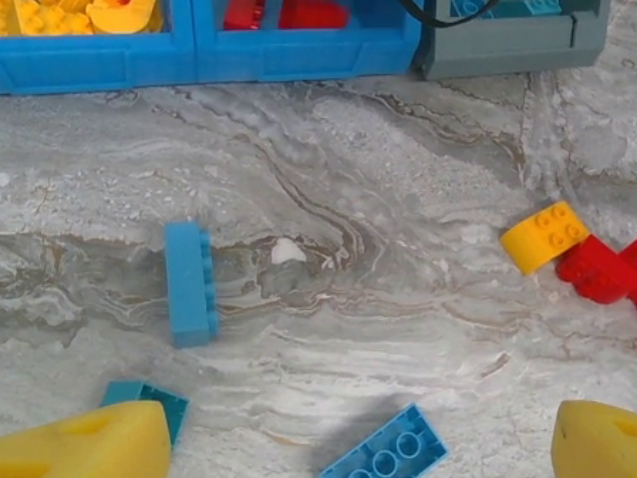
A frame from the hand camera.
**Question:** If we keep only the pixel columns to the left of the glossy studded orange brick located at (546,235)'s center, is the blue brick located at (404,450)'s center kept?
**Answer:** Yes.

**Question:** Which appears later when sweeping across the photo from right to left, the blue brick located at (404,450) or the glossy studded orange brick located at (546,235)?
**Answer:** The blue brick.

